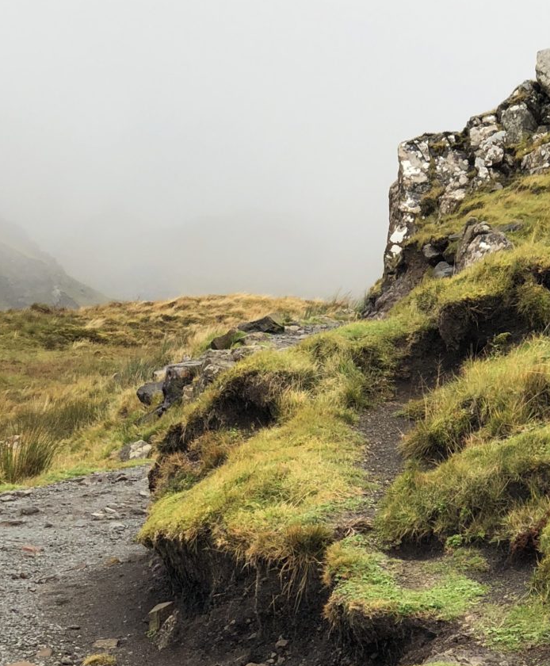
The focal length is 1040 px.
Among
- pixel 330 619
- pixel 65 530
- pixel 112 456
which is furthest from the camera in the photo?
pixel 112 456

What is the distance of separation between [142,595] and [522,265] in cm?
802

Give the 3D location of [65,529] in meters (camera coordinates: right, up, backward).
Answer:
(-4.13, -3.87, -20.56)

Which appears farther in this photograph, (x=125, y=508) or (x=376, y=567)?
(x=125, y=508)

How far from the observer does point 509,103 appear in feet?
97.3

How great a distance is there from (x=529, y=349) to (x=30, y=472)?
15.9 metres

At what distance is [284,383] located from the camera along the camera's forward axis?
55.8 feet

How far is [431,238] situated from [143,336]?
31260mm

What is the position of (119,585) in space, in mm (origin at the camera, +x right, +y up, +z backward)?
(-2447, -3943, -16140)

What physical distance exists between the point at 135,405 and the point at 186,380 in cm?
446

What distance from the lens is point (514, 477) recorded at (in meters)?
11.0

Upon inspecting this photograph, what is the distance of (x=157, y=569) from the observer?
15.8 metres

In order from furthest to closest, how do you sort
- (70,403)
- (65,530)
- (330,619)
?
(70,403)
(65,530)
(330,619)

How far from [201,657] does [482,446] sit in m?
4.20

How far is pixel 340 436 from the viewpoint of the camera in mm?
15159

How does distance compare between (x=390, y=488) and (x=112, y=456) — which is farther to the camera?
(x=112, y=456)

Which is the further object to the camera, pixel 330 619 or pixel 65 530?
pixel 65 530

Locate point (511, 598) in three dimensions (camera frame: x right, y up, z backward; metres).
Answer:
(2.17, -2.42, -9.22)

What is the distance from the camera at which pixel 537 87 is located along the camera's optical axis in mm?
29956

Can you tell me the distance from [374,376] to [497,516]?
6.71 meters

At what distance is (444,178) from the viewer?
28.8m

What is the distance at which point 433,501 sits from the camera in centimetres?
1141

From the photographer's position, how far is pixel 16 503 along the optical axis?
22786mm
